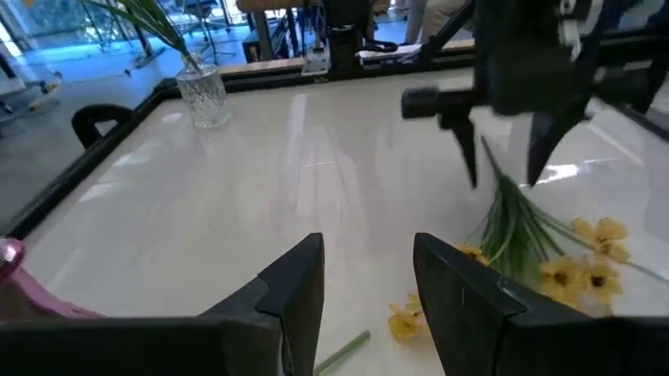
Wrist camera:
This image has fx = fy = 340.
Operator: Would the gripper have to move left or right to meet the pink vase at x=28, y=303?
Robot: Left
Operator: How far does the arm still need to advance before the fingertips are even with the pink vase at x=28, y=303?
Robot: Approx. 1.5 centimetres
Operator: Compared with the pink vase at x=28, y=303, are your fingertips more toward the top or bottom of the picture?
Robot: Top
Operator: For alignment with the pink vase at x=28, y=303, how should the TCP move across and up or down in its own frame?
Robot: Left 13.5 centimetres, then down 3.4 centimetres
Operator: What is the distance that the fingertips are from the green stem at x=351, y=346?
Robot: Approx. 15.2 centimetres
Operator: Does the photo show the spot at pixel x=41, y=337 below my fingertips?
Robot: Yes
